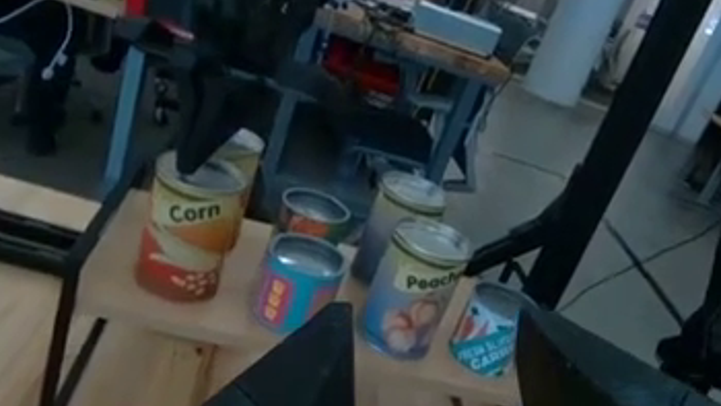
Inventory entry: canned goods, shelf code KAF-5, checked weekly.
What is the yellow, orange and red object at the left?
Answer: A can of corn
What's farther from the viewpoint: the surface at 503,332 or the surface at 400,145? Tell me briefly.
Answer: My answer is the surface at 400,145.
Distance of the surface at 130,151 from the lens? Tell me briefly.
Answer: Somewhere near 2.93 m.
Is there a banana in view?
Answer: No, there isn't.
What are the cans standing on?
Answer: They are standing on a pale wooden shelf.
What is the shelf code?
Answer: KAF-5
